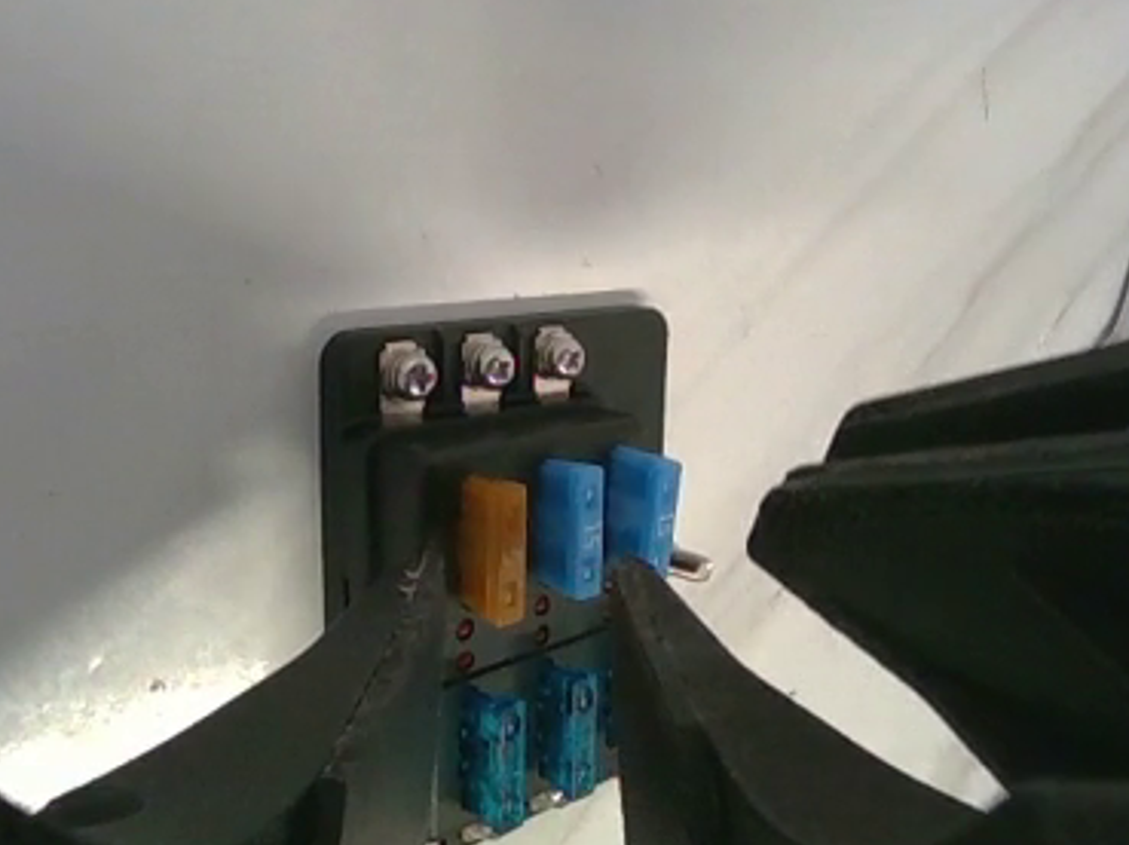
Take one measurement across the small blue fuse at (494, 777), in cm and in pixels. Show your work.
Real size ≈ 2.1 cm
Endpoints: (494, 693), (494, 828)
Size in the image = 828 - 693 = 135 px
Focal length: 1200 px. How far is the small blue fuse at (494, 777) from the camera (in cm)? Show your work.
Distance from the camera = focal length × real size / size in the image = 1200 × 2.1 / 135 = 18.7 cm
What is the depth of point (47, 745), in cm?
14.6
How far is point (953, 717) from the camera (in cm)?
13.7
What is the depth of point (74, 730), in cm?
14.8
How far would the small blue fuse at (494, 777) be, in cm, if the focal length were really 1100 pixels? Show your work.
Distance from the camera = focal length × real size / size in the image = 1100 × 2.1 / 135 = 17.1 cm
